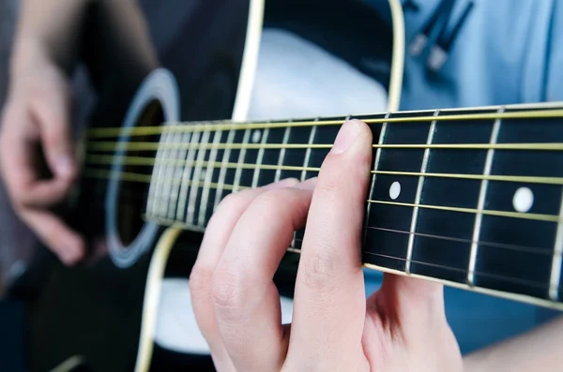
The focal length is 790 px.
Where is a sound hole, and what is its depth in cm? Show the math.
Pixel: (130, 187)
Edge pixels: (123, 244), (155, 99)
Size in the image = sqrt((155 - 123)^2 + (244 - 99)^2) = 148 px
True size: about 8.2 cm
Distance from the camera = focal length * true size / size in the image = 790 * 8.2 / 148 = 43.8 cm
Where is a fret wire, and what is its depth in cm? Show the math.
Pixel: (482, 203)
Edge pixels: (469, 284), (501, 108)
Size in the image = sqrt((501 - 469)^2 + (284 - 108)^2) = 179 px
True size: about 5.2 cm
Distance from the camera = focal length * true size / size in the image = 790 * 5.2 / 179 = 22.9 cm
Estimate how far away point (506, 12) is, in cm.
33.9
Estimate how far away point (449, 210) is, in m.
0.237
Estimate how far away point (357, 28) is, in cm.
34.4
